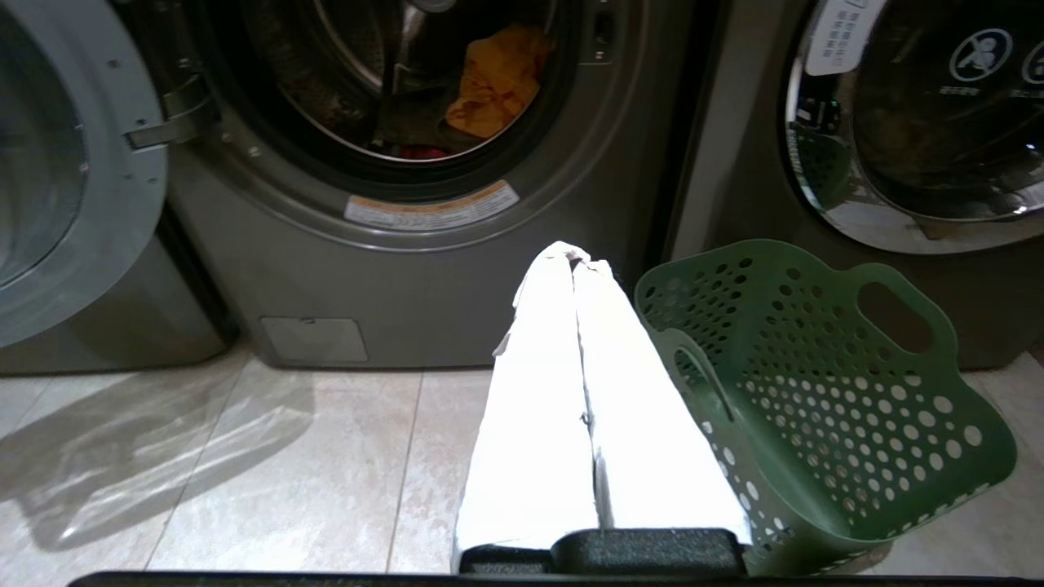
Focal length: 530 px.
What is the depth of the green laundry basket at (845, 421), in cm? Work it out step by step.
Real size ≈ 38.9 cm
Endpoints: (768, 241), (895, 537)
Apparent size = √((895 - 768)² + (537 - 241)²) = 322 px
Distance from the camera = focal length × real size / apparent size = 530 × 38.9 / 322 = 64.0 cm
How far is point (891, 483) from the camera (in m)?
0.641
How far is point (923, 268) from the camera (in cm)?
73.8
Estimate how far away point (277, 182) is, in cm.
68.6
